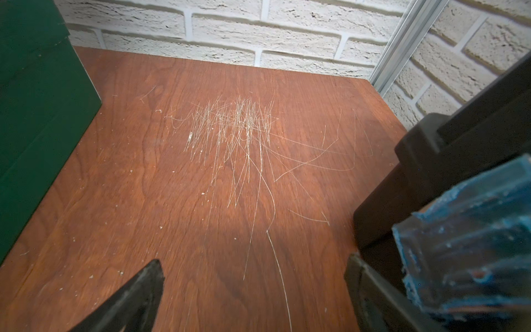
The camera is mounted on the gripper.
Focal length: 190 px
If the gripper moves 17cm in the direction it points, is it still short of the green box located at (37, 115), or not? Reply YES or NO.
NO
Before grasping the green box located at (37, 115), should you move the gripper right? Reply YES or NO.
NO
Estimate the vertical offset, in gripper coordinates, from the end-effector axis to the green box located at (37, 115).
up 5.1cm
